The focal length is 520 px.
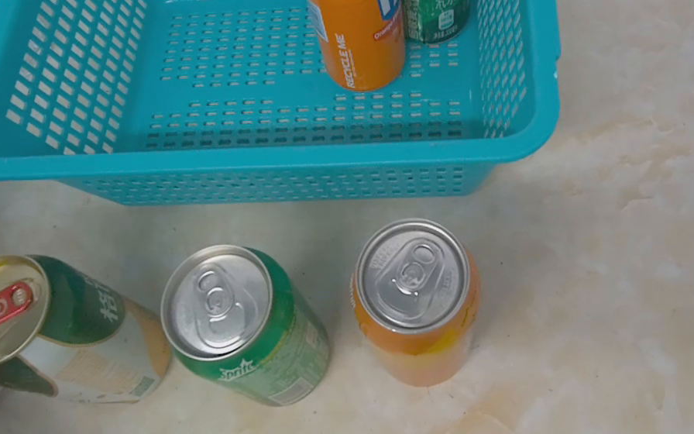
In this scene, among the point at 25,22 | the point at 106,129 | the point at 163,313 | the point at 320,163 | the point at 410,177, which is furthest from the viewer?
the point at 106,129

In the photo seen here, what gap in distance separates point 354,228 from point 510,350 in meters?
0.135

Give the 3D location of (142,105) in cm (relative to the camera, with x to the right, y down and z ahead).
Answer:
(-16.4, -8.3, 45.5)

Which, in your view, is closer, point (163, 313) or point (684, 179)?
point (163, 313)

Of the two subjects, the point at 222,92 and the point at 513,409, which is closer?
the point at 513,409

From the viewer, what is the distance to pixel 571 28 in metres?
0.419

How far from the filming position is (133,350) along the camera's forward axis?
0.321 meters

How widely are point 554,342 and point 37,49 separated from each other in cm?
38.8

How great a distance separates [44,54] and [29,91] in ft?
0.097

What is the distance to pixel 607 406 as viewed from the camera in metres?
0.300

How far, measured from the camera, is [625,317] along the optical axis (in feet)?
1.047

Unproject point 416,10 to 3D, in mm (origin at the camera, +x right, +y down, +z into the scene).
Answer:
(54, -142, 397)

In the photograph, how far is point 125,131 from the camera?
438 millimetres

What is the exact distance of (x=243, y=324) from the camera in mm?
245

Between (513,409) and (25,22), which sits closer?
(513,409)

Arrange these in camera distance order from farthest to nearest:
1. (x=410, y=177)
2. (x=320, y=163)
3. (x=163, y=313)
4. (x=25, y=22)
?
(x=25, y=22), (x=410, y=177), (x=320, y=163), (x=163, y=313)

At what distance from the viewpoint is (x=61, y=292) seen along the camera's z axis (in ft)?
0.904

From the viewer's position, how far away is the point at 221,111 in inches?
17.37

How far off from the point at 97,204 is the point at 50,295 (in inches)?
6.65

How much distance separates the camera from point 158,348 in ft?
1.150

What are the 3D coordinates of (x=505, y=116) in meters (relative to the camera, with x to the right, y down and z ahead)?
(0.103, -0.059, 0.330)

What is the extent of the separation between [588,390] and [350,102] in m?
0.264

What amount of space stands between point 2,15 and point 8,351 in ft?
0.712
